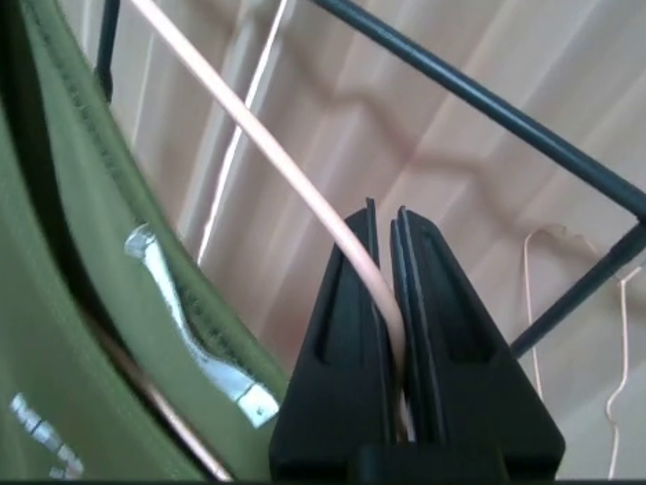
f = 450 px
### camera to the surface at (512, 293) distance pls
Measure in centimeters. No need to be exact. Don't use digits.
sixty-nine centimetres

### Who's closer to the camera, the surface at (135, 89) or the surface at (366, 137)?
the surface at (366, 137)

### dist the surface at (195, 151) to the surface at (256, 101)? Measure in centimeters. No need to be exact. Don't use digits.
sixteen centimetres

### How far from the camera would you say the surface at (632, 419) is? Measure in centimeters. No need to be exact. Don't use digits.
seventy-one centimetres

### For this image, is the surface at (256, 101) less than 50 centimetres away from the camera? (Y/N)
N

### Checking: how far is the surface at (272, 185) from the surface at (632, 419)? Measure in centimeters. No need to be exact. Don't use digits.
seventy-three centimetres

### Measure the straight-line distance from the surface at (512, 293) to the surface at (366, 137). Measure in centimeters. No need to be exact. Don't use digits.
thirty-four centimetres

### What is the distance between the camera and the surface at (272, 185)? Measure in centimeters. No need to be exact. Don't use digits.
eighty-two centimetres

